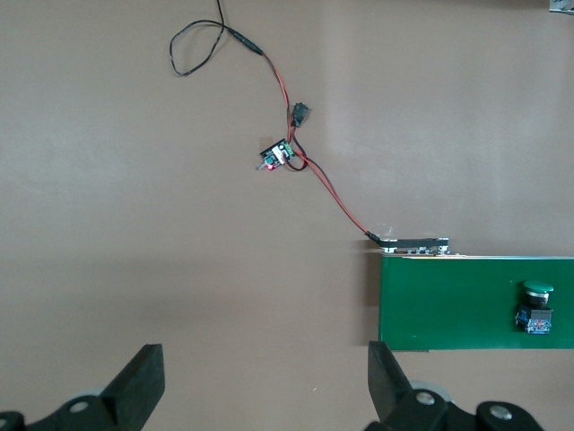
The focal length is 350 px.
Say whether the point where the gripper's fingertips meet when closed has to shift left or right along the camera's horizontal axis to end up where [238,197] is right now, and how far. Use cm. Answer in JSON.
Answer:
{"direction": "left", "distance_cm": 7.8}

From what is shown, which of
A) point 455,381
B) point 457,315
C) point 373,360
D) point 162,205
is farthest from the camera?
point 455,381

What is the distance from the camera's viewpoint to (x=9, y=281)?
0.588m

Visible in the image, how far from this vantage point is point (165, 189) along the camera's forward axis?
1.934 ft

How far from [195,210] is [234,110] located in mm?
181

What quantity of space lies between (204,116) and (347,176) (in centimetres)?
26.4

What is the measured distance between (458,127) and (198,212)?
1.555 feet

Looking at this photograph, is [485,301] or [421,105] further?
[421,105]

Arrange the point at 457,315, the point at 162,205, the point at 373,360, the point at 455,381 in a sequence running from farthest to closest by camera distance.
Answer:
1. the point at 455,381
2. the point at 162,205
3. the point at 457,315
4. the point at 373,360

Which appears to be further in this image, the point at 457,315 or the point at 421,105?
the point at 421,105

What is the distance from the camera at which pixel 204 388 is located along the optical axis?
24.11 inches

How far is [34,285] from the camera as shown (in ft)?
1.936

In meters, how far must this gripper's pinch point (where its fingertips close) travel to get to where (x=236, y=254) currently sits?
0.444

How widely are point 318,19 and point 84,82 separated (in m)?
0.405

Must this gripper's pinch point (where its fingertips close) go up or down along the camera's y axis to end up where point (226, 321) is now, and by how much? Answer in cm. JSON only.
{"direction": "down", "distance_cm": 11.7}

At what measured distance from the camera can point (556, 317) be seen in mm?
556

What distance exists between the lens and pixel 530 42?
1.962ft

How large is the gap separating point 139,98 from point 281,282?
1.289ft

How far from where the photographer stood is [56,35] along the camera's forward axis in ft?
1.858

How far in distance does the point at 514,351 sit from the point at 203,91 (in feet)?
2.373

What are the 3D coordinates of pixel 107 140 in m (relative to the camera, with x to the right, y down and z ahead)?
(-0.307, -0.133, 0.581)

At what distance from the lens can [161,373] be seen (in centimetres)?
15.2

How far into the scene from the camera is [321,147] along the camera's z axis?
0.596 meters

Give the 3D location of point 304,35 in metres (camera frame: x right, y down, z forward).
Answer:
(0.025, -0.310, 0.583)

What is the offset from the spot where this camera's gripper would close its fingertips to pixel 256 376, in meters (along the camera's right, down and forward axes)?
(-0.050, 0.217, 0.451)

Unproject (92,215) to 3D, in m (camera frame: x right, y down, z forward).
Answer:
(-0.335, -0.006, 0.587)
